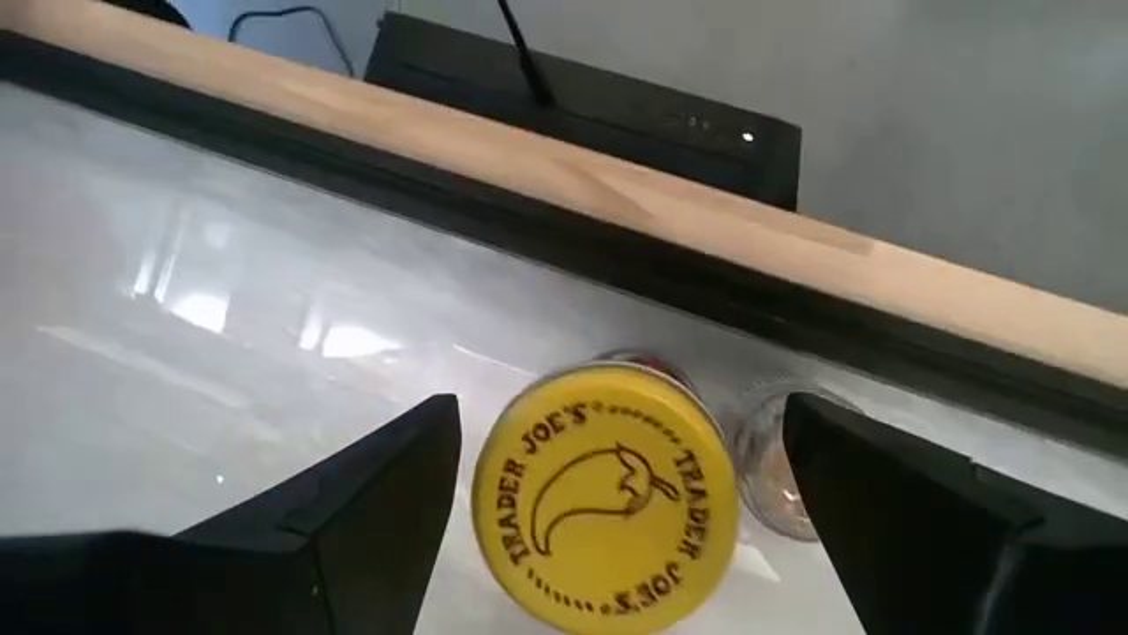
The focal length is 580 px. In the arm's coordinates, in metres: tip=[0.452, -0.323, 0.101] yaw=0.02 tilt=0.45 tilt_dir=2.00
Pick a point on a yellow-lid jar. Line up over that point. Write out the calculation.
Yellow-lid jar: at (607, 480)
Spot straight below the gripper: (627, 416)
Offset right in the picture ≈ -0.003 m
Offset up in the picture ≈ -0.012 m
Picture right, in the arm's axes = (cos(yaw), sin(yaw)) = (cos(0.02), sin(0.02)) = (1.000, 0.020)
Picture up, in the arm's axes = (-sin(yaw), cos(yaw)) = (-0.020, 1.000)
Move = offset right × picture right + offset up × picture up = -0.003 × (1.000, 0.020) + (-0.012) × (-0.020, 1.000) = (-0.003, -0.012) m
New position = tip + move = (0.452, -0.323) + (-0.003, -0.012) = (0.449, -0.335) m
Distance to move = √((-0.003)² + (-0.012)²) = 0.012 m
Already lined up (within 0.02 m)? 0.012 < 0.02, so yes
